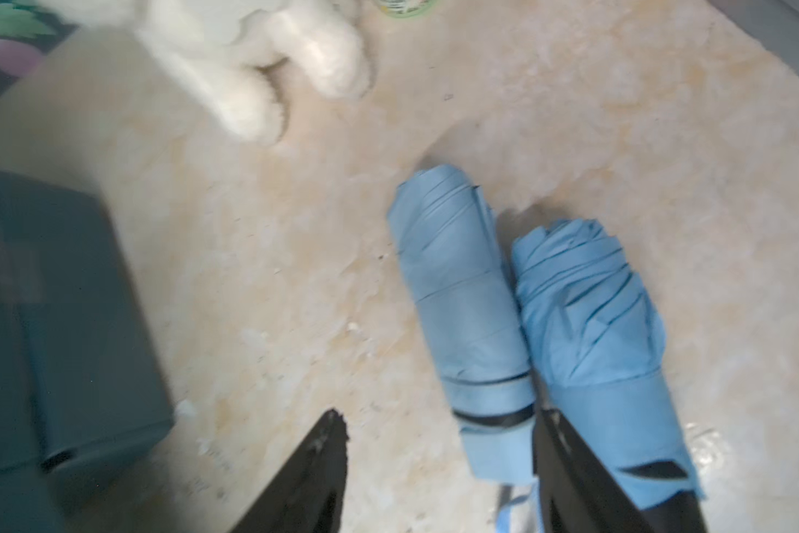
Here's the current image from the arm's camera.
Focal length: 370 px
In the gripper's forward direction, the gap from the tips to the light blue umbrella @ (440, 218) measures 5 in.
